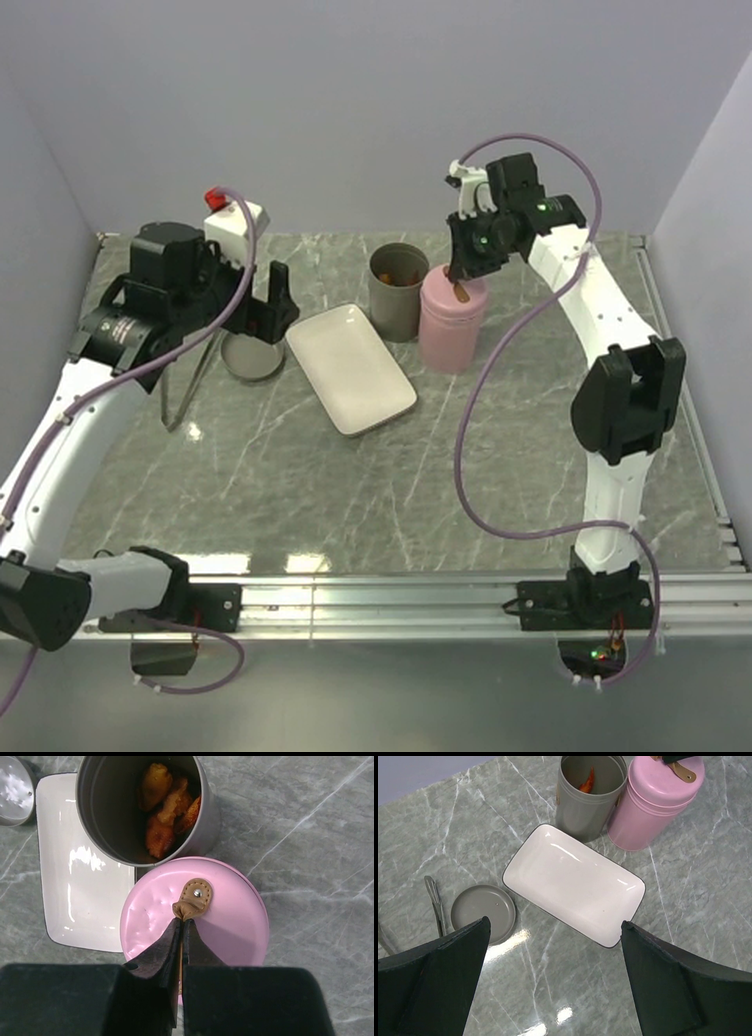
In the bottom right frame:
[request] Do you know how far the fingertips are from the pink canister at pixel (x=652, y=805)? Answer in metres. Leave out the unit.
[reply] 0.287
